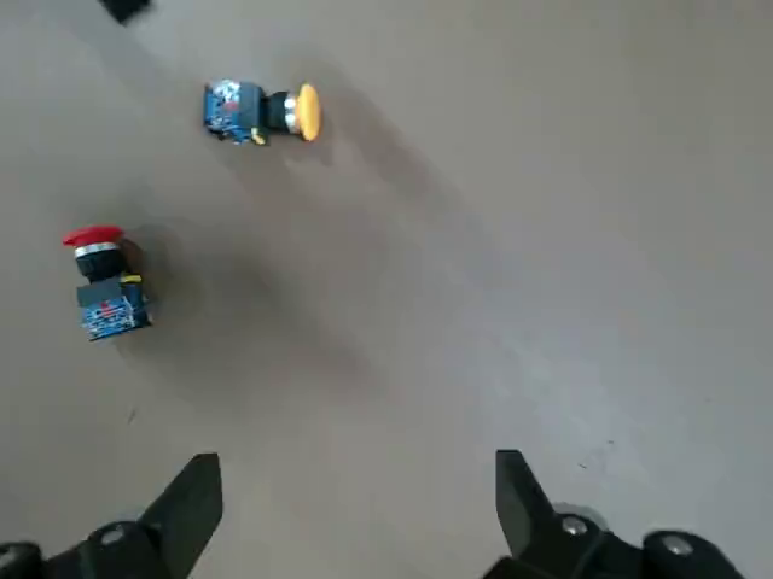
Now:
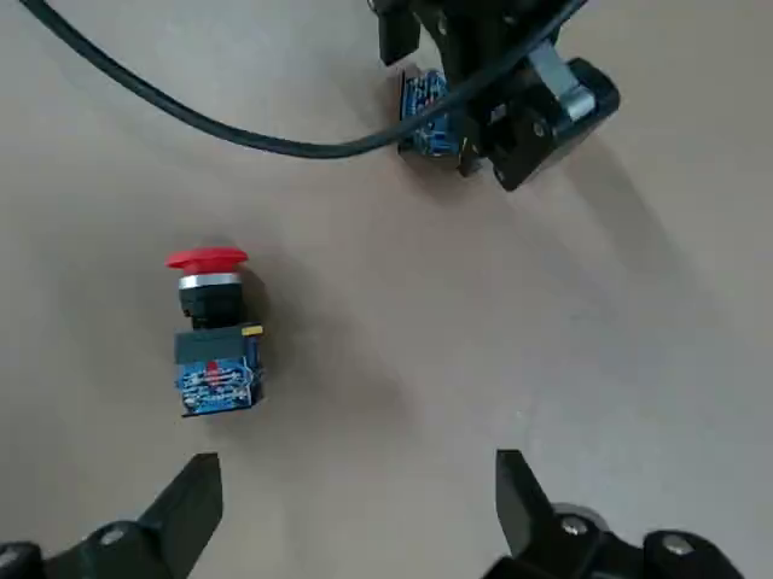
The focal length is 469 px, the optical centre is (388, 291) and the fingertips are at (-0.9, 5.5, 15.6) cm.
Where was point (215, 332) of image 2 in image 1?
[104, 282]
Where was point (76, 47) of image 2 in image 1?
out of view
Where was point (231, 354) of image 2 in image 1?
[116, 295]
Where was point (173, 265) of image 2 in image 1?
[67, 243]
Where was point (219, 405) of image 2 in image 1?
[112, 330]
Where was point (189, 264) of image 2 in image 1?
[77, 240]
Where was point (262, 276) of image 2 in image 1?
[136, 241]
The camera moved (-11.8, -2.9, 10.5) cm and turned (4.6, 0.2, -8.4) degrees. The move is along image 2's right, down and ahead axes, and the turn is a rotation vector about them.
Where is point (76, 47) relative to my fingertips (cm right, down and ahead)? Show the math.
In image 1: out of view, so can't triangulate
Depth ~ 25.0 cm
Right of the camera ~ -16.8 cm
Down from the camera ~ -13.2 cm
Offset = (right, down, depth) - fingertips = (-16.8, -13.2, 25.0) - (-0.9, 5.5, 15.6) = (-15.9, -18.7, 9.4) cm
Between the fingers? no
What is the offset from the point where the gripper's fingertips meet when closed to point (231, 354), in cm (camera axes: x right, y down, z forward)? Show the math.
In image 1: (116, 295)
Lens distortion: small
Without the rotation = (116, 295) rotated by (-4.6, -0.2, 8.4) degrees = (113, 293)
Parallax in x = 113 - 231 = -118 px
Pixels from centre = 113 - 388 = -275 px
Depth = (focal length * move right - pixels from centre * move ahead) / parallax = (469 * (-11.8) - (-275) * 10.5) / (-118) = (-5534.2 - (-2887.5)) / (-118) = -2646.7 / (-118) = 22.4 cm
Right of the camera = (x - centre x) * depth / focal length = (231 - 388) * 22.4 / 469 = -7.5 cm
Down from the camera = (y - centre y) * depth / focal length = (354 - 291) * 22.4 / 469 = 3.0 cm
Offset = (right, down, depth) - fingertips = (-7.5, 3.0, 22.4) - (-0.9, 5.5, 15.6) = (-6.6, -2.5, 6.8) cm
Between the fingers? no
